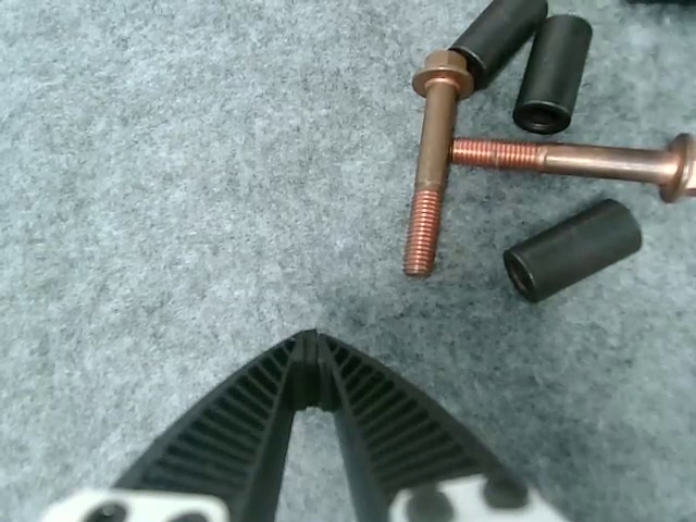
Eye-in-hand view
Guess how far point <232, 405> is from the lens.
A) 4 inches B) 2 inches
A
How far does the camera sit from point <158, 158>?
A) 3 inches B) 7 inches C) 5 inches
B
Give the depth of point <89, 261> relative to the camera.
A) 3 inches B) 7 inches C) 4 inches
B
